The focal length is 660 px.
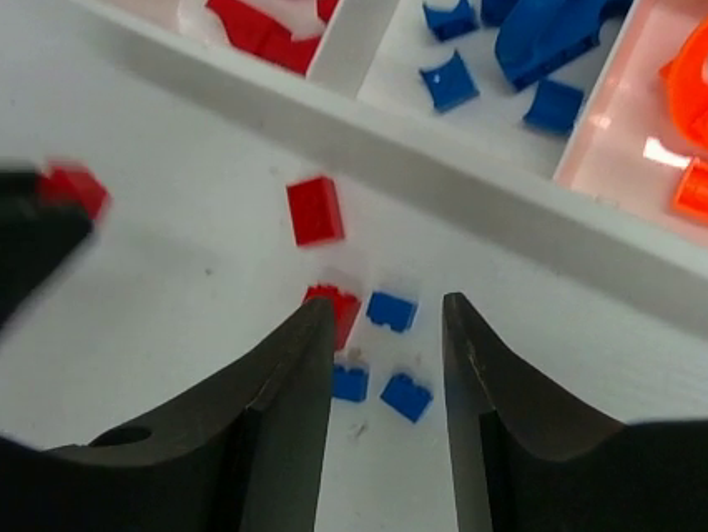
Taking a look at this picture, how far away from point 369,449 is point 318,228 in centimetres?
8.2

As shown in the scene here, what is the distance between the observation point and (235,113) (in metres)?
0.270

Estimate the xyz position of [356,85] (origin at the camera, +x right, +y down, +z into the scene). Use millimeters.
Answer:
(1, -67, 240)

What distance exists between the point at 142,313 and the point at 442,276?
5.08 inches

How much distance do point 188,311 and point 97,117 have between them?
9.9 cm

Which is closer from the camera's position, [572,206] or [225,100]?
[572,206]

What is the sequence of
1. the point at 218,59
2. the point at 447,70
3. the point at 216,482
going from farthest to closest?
the point at 447,70 > the point at 218,59 > the point at 216,482

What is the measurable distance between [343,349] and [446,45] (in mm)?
118

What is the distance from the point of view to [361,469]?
9.59 inches

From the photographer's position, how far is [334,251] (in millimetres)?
251

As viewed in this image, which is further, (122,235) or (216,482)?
(122,235)

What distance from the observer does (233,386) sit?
0.310ft

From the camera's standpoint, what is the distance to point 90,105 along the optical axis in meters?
0.297

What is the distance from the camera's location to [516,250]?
22.6 centimetres

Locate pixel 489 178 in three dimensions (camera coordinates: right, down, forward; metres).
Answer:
(0.035, -0.023, 0.167)

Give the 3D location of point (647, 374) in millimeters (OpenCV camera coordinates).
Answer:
(95, 36, 208)

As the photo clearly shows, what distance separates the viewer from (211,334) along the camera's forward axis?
26.9cm

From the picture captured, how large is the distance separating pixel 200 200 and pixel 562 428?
8.76 inches

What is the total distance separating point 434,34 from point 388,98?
0.029 m

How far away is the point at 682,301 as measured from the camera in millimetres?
205

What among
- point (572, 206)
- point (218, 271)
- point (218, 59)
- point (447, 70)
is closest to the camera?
point (572, 206)

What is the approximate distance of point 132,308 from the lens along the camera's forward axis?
0.284 meters

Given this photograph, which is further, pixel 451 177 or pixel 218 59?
pixel 451 177
